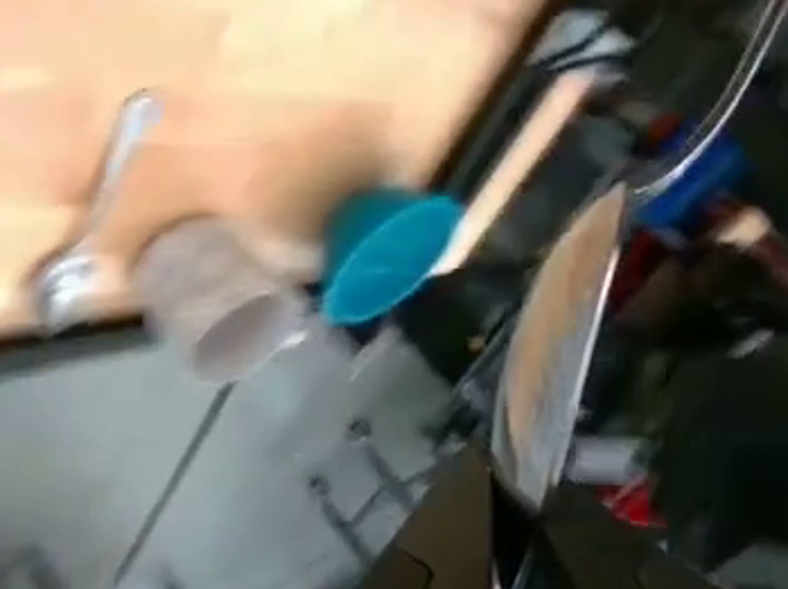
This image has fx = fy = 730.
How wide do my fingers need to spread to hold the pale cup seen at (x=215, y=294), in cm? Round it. ~9 centimetres.
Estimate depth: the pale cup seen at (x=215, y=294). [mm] ~507 millimetres.
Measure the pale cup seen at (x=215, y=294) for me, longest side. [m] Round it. ~0.13 metres.
